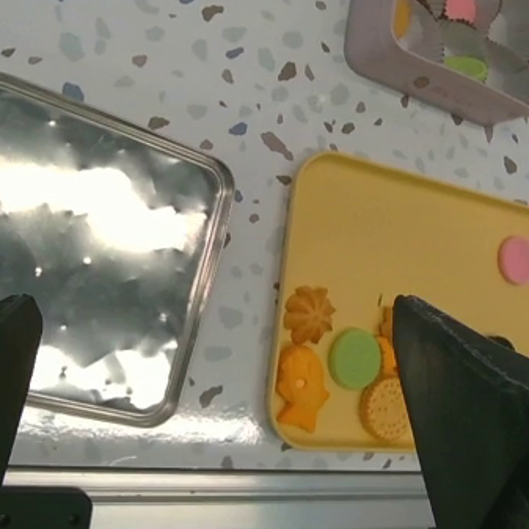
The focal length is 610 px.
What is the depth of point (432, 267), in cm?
51.6
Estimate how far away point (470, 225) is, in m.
0.54
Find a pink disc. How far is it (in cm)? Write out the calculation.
Position in the image: (517, 256)
Opposite edges: (518, 236), (518, 284)
Apparent size = 284 - 236 = 48 px
Physical size ~ 4.4 cm
Distance from the camera = focal length * physical size / apparent size = 610 * 4.4 / 48 = 55.9 cm
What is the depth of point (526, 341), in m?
0.56
